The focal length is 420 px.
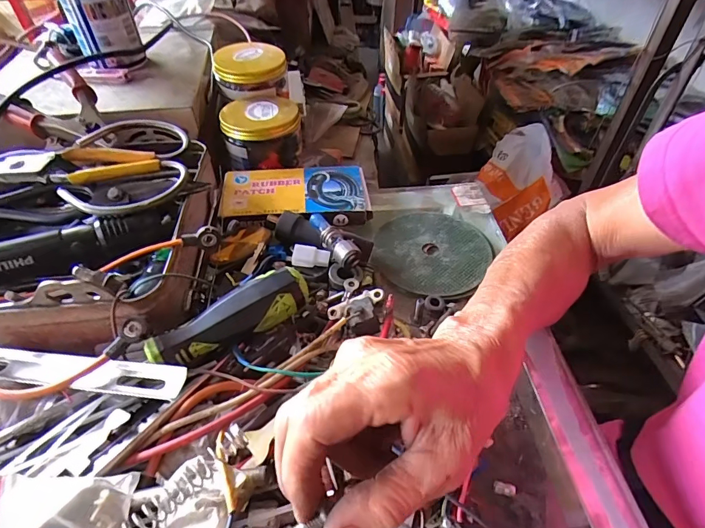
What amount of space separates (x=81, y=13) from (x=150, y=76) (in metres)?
0.085

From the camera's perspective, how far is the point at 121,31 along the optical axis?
1.571 feet

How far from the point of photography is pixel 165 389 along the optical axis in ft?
0.811

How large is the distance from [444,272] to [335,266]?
9.4 centimetres

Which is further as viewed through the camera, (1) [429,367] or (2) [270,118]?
(2) [270,118]

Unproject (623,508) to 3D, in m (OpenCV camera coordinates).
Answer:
(0.156, 0.142, 0.244)

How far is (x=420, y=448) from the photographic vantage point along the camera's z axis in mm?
187

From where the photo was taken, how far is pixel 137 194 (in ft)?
1.096

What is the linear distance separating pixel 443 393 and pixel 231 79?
43.0cm

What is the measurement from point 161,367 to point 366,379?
0.467 feet

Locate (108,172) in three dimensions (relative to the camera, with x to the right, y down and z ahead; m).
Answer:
(-0.193, -0.073, 0.333)

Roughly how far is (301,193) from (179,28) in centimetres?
36.3

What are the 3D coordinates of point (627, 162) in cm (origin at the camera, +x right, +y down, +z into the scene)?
(61.2, -22.7, 93.9)

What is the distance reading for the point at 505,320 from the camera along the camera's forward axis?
24.5 centimetres

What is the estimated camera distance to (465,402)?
189 millimetres

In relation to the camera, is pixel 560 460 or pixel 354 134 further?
pixel 354 134

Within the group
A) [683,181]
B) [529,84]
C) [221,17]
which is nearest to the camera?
[683,181]

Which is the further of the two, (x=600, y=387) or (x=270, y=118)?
(x=600, y=387)

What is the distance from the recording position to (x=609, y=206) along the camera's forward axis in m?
0.317

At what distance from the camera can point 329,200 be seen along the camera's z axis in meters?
0.403

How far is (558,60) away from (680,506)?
4.417 feet

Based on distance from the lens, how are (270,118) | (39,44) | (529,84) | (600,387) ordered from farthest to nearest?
(529,84) → (600,387) → (39,44) → (270,118)

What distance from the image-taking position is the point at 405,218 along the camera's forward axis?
408mm
